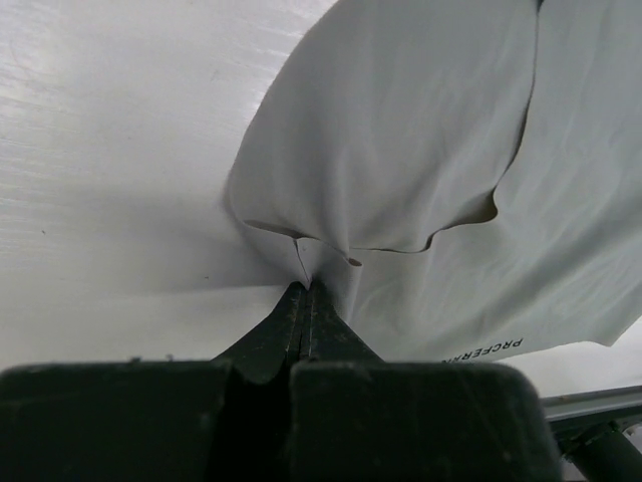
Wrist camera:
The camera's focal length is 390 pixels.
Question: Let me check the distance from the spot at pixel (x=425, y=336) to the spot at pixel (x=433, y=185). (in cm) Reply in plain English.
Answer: Measured point to point, the spot at pixel (x=425, y=336) and the spot at pixel (x=433, y=185) are 9.4 cm apart.

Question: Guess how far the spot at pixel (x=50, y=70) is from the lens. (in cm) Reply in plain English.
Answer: Measured from the camera, the spot at pixel (x=50, y=70) is 8.9 cm away.

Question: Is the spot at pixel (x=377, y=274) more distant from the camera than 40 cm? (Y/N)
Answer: N

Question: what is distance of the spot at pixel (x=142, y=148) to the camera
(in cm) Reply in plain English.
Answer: In this image, the depth of the spot at pixel (x=142, y=148) is roughly 10.6 cm.

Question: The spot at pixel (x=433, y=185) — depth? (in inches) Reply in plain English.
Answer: Along the camera's viewing axis, the spot at pixel (x=433, y=185) is 5.6 in out.

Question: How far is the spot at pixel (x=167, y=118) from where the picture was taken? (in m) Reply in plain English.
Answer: The estimated depth of the spot at pixel (x=167, y=118) from the camera is 0.104 m.

